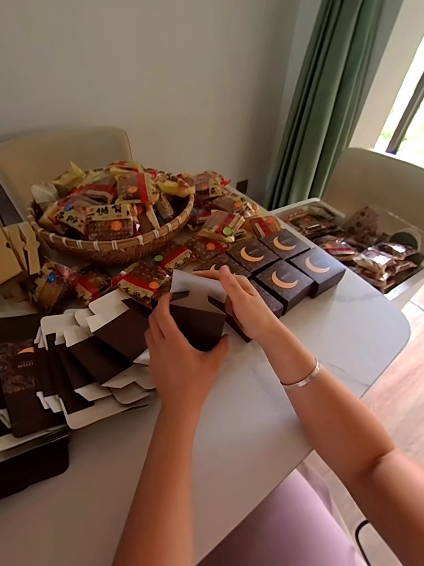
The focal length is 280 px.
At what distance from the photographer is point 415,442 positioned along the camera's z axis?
3.424ft

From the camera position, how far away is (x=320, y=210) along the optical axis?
3.119ft

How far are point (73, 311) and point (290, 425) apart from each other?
395 mm

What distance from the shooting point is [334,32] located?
1.018 meters

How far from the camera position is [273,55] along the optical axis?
128.8 cm

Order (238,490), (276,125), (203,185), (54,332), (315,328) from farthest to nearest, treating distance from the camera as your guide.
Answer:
1. (276,125)
2. (203,185)
3. (315,328)
4. (54,332)
5. (238,490)

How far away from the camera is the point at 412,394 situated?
120.6 centimetres

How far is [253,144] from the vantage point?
5.269 feet

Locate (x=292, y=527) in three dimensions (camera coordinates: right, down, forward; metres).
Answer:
(0.137, 0.416, 0.470)

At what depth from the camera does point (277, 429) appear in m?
0.407

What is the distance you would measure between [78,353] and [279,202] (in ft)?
4.232

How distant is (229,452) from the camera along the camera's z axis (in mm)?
381

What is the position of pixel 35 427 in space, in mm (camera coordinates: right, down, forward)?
(-218, 178, 340)

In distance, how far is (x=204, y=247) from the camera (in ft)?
2.043

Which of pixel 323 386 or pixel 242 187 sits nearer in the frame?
pixel 323 386

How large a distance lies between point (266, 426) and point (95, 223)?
0.459 metres

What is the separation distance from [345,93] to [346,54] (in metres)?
0.122

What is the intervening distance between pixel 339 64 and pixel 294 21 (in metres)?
0.368

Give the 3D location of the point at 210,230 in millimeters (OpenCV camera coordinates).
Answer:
(-3, -117, 619)

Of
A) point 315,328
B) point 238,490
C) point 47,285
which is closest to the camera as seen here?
point 238,490

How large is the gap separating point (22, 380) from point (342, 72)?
1.388 m

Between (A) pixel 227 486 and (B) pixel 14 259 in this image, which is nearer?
(A) pixel 227 486

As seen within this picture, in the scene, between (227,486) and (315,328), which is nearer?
(227,486)
